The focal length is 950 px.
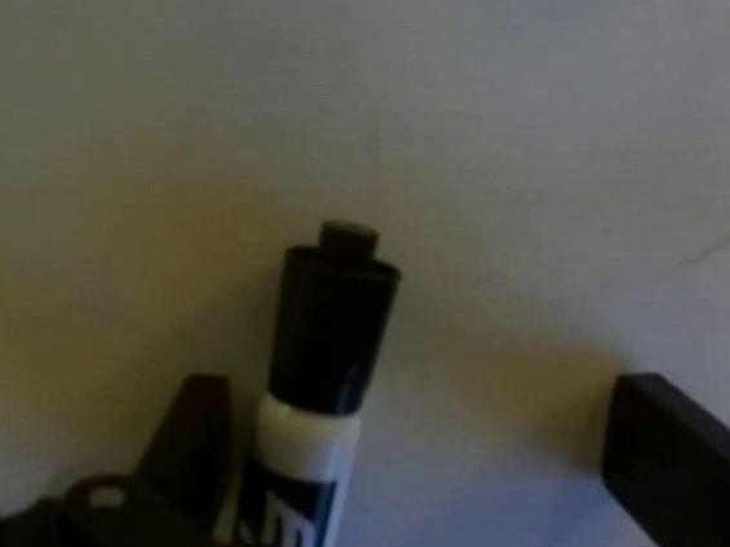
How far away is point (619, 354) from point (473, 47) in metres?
0.059

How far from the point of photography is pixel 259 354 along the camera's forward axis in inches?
6.35

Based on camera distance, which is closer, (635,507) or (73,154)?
(73,154)

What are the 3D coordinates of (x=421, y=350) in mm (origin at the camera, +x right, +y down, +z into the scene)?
(9, 13, 165)

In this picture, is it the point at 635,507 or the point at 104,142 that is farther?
the point at 635,507

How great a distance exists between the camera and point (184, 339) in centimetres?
15.9

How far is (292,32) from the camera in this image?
0.489 ft

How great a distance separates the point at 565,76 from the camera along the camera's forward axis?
0.517 ft

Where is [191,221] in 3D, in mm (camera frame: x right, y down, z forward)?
(-29, -9, 154)

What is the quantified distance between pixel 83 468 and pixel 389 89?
0.274ft

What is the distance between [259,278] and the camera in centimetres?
15.8

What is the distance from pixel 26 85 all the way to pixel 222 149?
3.3 cm

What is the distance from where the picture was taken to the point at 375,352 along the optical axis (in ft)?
0.488

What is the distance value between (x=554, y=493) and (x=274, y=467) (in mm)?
56

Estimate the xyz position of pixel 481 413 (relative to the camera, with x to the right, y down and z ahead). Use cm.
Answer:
(2.0, 2.5, 17.0)

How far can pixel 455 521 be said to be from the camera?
175 mm

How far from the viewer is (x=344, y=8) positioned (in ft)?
0.490

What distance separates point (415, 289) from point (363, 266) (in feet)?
0.065

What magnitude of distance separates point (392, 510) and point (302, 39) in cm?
8.4

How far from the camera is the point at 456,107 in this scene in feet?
0.512
